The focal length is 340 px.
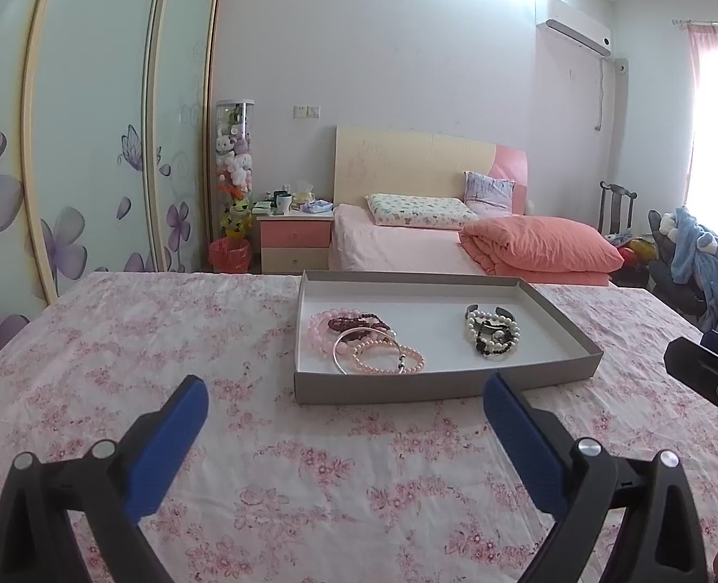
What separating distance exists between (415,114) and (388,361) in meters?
2.24

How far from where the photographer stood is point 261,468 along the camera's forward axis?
0.666 feet

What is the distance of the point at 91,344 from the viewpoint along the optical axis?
0.29 metres

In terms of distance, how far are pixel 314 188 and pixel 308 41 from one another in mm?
1072

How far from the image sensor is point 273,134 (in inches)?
80.33

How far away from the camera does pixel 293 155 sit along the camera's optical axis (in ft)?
6.96

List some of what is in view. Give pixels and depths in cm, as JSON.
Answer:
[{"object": "floral-clothed table", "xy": [348, 503], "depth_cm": 18.7}]

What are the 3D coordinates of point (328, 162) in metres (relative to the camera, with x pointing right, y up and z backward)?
(-0.204, 0.888, -2.179)

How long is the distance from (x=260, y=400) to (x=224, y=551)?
13.8cm

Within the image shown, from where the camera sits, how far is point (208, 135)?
1919 millimetres

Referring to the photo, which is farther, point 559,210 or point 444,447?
point 559,210

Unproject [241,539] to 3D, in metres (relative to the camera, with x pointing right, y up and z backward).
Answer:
(-0.069, -0.150, -0.151)

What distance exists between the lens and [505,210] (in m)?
2.20

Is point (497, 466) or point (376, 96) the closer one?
point (497, 466)

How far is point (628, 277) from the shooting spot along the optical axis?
1.86 m

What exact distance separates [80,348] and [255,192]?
2.10 m

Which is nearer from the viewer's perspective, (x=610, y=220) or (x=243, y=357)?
(x=243, y=357)

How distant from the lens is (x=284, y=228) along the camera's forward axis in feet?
6.47
